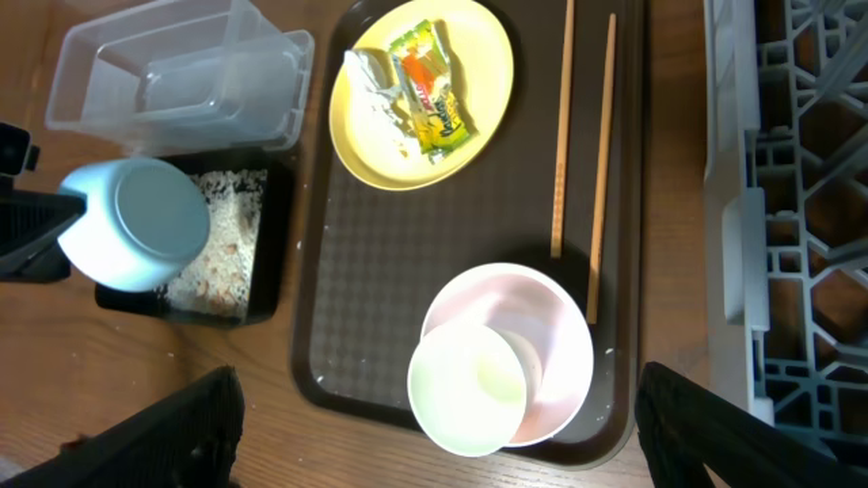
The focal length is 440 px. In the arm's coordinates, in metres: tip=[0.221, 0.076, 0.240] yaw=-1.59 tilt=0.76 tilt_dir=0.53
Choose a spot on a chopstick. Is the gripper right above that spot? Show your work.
Chopstick: at (610, 45)
Spot straight below the gripper: (578, 357)
Error right in the image ≈ 0.034 m
Error up in the image ≈ 0.231 m
Image right, in the arm's axes = (cos(yaw), sin(yaw)) = (cos(-1.59), sin(-1.59)) = (-0.019, -1.000)
Image up, in the arm's axes = (-sin(yaw), cos(yaw)) = (1.000, -0.019)
Move = error right × image right + error up × image up = 0.034 × (-0.019, -1.000) + 0.231 × (1.000, -0.019) = (0.230, -0.038) m
New position = tip + move = (0.221, 0.076) + (0.230, -0.038) = (0.451, 0.038) m
Distance to move = √(0.230² + (-0.038)²) = 0.233 m
Lined up (within 0.02 m)? 0.233 ≥ 0.02, so no
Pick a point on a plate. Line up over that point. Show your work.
Plate: at (471, 31)
Spot straight below the gripper: (578, 357)
Error right in the image ≈ -0.076 m
Error up in the image ≈ 0.274 m
Image right, in the arm's axes = (cos(yaw), sin(yaw)) = (cos(-1.59), sin(-1.59)) = (-0.019, -1.000)
Image up, in the arm's axes = (-sin(yaw), cos(yaw)) = (1.000, -0.019)
Move = error right × image right + error up × image up = -0.076 × (-0.019, -1.000) + 0.274 × (1.000, -0.019) = (0.275, 0.071) m
New position = tip + move = (0.221, 0.076) + (0.275, 0.071) = (0.496, 0.147) m
Distance to move = √(0.275² + 0.071²) = 0.284 m
Lined up before moving (within 0.02 m)? 0.284 ≥ 0.02, so no
